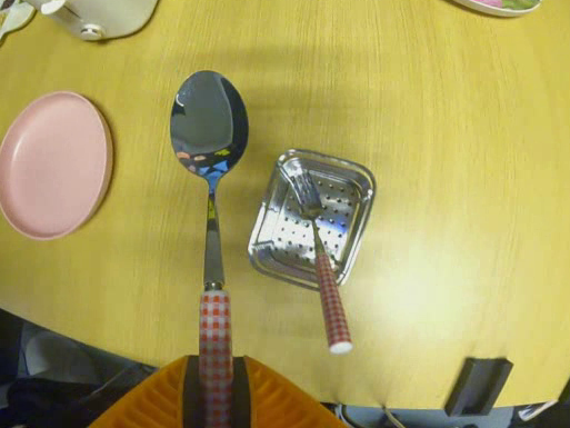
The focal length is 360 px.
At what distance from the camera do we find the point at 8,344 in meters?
1.083

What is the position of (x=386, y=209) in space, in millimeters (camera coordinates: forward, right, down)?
(332, 95, -5)

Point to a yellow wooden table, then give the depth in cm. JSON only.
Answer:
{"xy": [481, 172], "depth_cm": 32.0}

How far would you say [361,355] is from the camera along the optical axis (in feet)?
1.077

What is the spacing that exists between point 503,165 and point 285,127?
0.750 feet

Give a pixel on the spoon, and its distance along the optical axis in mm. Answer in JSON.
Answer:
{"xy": [210, 139], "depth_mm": 168}

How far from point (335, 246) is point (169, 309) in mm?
196

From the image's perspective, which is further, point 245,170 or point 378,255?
point 245,170

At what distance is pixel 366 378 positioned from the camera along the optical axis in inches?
12.84

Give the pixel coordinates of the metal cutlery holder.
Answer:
(352, 195)

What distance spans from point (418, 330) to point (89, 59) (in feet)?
1.809

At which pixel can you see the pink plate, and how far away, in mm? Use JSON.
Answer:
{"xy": [53, 162], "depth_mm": 397}

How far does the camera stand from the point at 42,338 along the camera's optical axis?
1.134 metres

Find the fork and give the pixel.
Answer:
[322, 262]

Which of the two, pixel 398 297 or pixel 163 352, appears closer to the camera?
pixel 398 297

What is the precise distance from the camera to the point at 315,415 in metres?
0.090

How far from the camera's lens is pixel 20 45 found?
441mm

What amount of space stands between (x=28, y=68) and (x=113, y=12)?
9.10 inches

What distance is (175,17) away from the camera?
1.287ft

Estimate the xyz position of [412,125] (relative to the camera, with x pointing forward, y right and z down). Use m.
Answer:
(0.334, 0.128, -0.098)

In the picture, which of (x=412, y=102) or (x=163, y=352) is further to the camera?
(x=163, y=352)

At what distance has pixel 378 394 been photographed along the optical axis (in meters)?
0.322
